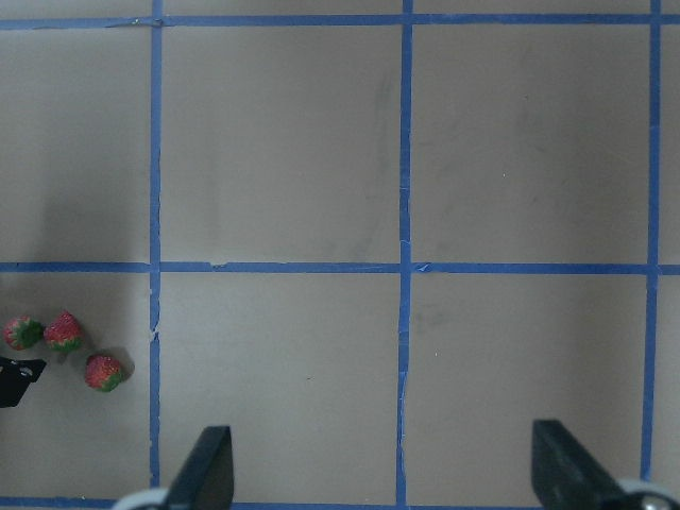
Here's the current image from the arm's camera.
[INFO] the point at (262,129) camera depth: 0.473 metres
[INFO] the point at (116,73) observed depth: 0.474 metres
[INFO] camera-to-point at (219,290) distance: 0.479 metres
